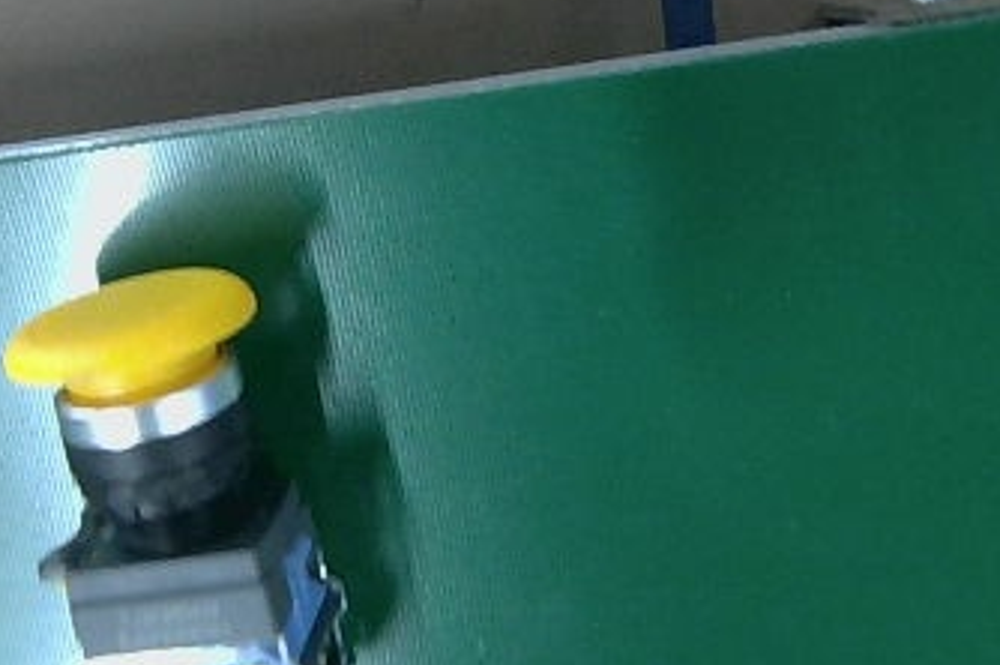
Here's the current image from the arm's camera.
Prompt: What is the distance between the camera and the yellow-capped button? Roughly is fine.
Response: roughly 8 inches

